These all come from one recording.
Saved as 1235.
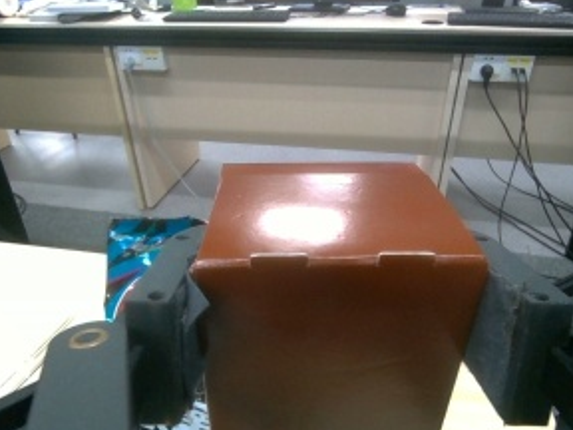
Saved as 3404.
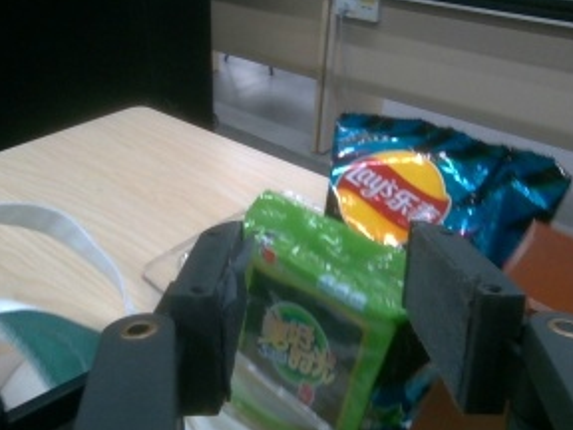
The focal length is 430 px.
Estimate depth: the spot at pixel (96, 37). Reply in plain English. Its depth is about 132.9 centimetres.
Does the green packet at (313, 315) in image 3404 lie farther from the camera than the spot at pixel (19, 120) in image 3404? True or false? false
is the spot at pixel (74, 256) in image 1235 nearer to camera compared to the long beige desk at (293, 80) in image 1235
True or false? true
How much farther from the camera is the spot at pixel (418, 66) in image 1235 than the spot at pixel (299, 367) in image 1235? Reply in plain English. Around 129.2 centimetres deeper.
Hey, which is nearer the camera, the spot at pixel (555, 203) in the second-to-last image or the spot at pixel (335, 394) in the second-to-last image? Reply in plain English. The spot at pixel (335, 394) in the second-to-last image is nearer the lens.
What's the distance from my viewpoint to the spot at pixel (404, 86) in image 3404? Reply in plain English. Looks like 157.0 centimetres.
